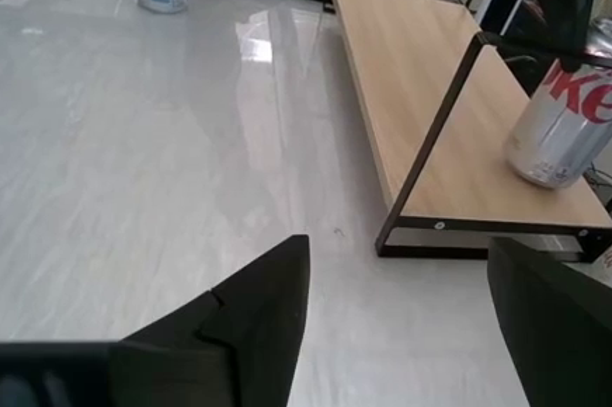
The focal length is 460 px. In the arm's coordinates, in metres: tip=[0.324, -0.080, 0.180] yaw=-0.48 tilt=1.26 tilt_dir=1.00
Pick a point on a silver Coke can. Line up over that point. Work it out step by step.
Silver Coke can: at (566, 119)
Where the gripper would land: below the image
Error right in the image ≈ 0.160 m
Error up in the image ≈ 0.211 m
Image right, in the arm's axes = (cos(yaw), sin(yaw)) = (cos(-0.48), sin(-0.48)) = (0.887, -0.462)
Image up, in the arm's axes = (-sin(yaw), cos(yaw)) = (0.462, 0.887)
Move = error right × image right + error up × image up = 0.160 × (0.887, -0.462) + 0.211 × (0.462, 0.887) = (0.239, 0.113) m
Target = tip + move = (0.324, -0.080) + (0.239, 0.113) = (0.563, 0.033) m
Distance to move = √(0.239² + 0.113²) = 0.264 m
Lined up already (within 0.02 m)? 0.264 ≥ 0.02, so no
